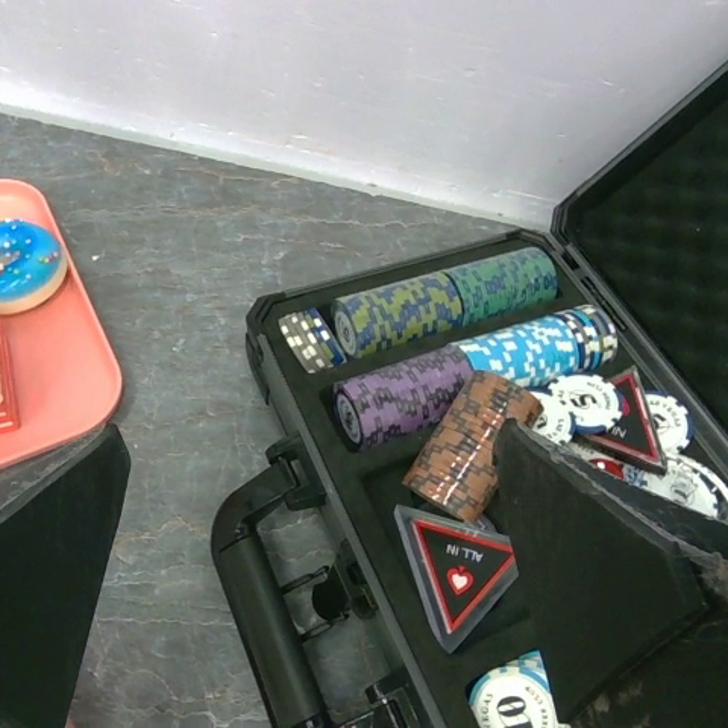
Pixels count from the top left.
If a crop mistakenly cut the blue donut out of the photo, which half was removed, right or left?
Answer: Left.
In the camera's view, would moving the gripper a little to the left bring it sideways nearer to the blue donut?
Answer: Yes.
